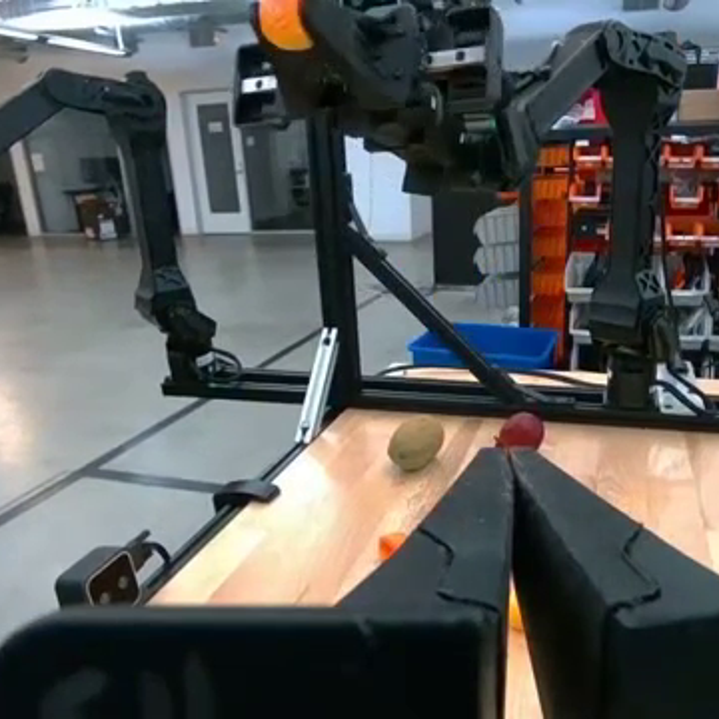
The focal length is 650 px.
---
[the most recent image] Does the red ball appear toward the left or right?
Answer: right
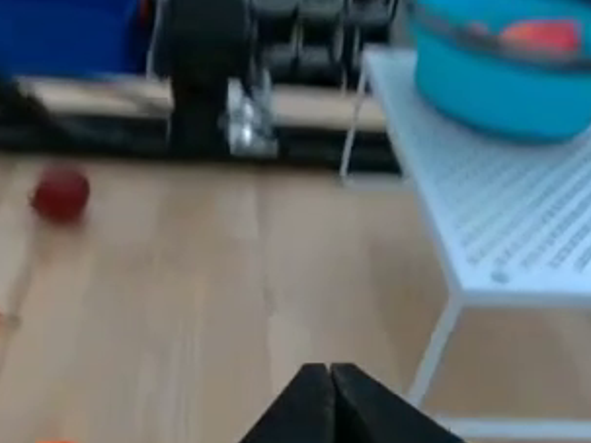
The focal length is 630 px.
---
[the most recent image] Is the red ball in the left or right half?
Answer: left
